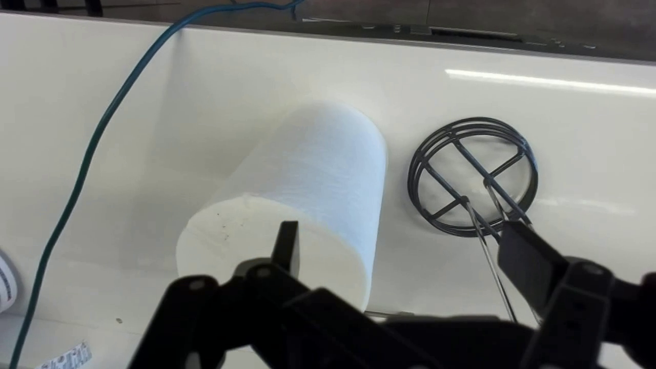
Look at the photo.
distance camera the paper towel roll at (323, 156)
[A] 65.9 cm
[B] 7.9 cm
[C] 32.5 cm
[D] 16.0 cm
[C] 32.5 cm
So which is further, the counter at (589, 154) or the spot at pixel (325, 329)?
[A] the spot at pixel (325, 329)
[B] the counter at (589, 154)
[B] the counter at (589, 154)
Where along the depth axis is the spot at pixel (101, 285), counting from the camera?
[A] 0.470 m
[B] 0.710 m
[B] 0.710 m
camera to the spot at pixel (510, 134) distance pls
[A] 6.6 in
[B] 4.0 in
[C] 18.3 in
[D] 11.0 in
[C] 18.3 in
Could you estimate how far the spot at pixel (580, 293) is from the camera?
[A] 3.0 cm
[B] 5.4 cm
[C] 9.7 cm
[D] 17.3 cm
[C] 9.7 cm
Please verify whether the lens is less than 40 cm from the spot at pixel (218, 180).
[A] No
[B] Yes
[A] No
